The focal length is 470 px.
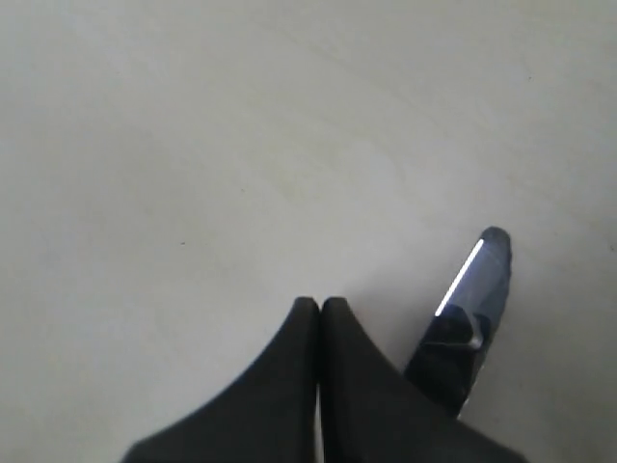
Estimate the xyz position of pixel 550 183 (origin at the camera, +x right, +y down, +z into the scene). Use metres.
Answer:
(0.067, -0.008, 0.131)

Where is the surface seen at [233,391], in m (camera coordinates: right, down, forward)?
(-0.011, 0.027, 0.073)

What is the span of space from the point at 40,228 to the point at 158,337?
0.07 m

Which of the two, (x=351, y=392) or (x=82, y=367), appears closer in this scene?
(x=351, y=392)

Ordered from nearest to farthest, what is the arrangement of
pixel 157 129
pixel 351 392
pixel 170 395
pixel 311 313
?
pixel 351 392 → pixel 311 313 → pixel 170 395 → pixel 157 129

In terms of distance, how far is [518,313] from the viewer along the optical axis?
0.13 meters

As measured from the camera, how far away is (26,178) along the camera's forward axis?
0.18 meters

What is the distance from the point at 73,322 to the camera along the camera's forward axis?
6.45 inches

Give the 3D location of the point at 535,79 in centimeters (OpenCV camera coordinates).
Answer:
(6.6, -3.9, 13.9)

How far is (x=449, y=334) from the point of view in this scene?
0.421 feet

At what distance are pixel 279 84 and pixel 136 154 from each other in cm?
5.8

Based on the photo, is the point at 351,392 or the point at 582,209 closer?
the point at 351,392

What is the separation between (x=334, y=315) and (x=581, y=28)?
0.11 metres

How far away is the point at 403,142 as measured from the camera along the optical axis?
14.5 cm

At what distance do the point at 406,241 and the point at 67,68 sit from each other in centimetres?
15.1

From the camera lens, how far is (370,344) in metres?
0.09

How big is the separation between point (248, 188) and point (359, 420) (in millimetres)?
102

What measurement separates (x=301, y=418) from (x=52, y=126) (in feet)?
0.55

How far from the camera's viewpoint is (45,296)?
0.557 feet

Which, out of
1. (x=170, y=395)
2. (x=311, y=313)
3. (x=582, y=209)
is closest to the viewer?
(x=311, y=313)

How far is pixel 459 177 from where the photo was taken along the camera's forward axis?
138mm

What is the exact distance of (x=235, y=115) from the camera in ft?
0.54
